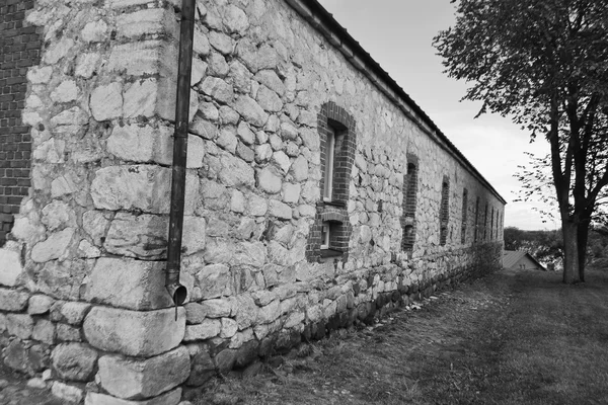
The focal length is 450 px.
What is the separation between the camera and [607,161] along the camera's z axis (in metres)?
15.3

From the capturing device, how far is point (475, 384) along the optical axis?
15.0ft

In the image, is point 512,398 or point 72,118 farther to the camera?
point 512,398

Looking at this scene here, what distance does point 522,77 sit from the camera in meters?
13.4

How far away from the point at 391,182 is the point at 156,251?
5.37m

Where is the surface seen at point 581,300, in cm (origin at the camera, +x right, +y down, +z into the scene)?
(685, 242, 1120)

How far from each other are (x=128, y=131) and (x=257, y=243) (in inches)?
62.8

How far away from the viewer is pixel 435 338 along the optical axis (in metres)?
6.45

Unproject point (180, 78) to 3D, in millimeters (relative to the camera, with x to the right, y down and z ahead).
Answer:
(-866, -873, 3188)

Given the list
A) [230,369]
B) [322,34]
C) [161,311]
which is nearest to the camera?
[161,311]

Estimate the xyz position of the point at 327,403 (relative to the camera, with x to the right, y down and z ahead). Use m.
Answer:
(0.20, 1.69, 3.82)

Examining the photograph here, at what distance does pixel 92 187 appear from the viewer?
323 cm

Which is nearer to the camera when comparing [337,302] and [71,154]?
[71,154]

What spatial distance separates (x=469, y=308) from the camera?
9250mm

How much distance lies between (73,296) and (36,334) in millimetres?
444

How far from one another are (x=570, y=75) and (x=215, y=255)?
1186cm

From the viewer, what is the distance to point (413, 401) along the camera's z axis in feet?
13.1

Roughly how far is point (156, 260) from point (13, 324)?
138cm

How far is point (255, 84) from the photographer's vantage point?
13.5 feet

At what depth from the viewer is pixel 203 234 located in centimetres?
351

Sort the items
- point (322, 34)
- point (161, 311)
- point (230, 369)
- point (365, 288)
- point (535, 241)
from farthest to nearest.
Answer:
point (535, 241)
point (365, 288)
point (322, 34)
point (230, 369)
point (161, 311)

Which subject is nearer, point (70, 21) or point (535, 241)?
point (70, 21)

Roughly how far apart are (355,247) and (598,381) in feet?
10.3
